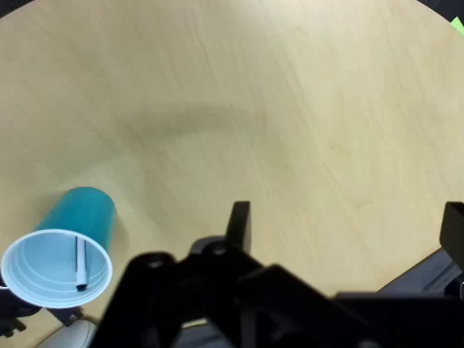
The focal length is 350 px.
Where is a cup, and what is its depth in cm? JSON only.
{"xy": [85, 212], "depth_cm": 38.5}
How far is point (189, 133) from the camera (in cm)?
44.1
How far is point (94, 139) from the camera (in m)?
0.42
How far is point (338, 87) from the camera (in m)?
0.46
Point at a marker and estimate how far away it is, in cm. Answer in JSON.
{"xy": [81, 263], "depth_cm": 39.0}
